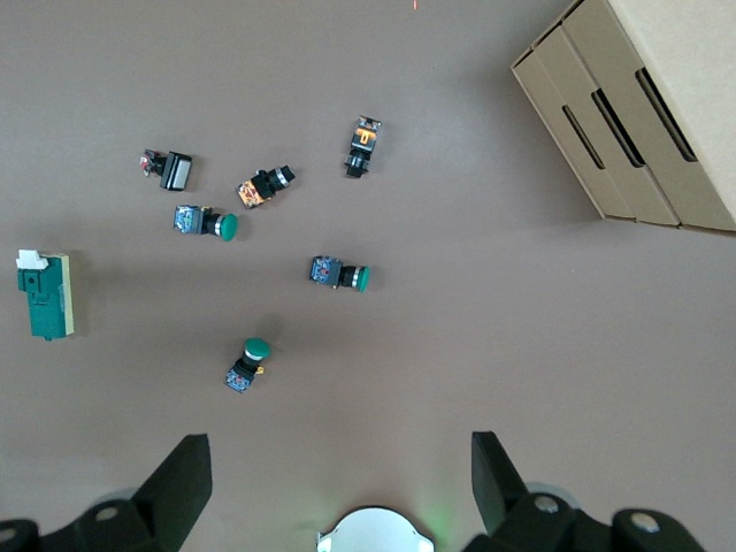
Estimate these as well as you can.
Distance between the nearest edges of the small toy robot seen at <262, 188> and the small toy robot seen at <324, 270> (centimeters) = 9.9
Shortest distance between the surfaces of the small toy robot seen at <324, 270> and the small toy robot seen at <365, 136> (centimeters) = 11.1
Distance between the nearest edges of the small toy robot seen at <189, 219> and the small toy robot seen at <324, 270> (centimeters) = 11.3
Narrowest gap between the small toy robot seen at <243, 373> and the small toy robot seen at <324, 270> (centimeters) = 12.1
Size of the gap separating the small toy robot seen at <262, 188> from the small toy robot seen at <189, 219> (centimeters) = 2.3
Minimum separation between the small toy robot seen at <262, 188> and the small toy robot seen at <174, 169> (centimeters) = 7.2
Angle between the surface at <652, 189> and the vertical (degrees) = 0
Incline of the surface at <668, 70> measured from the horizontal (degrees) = 3
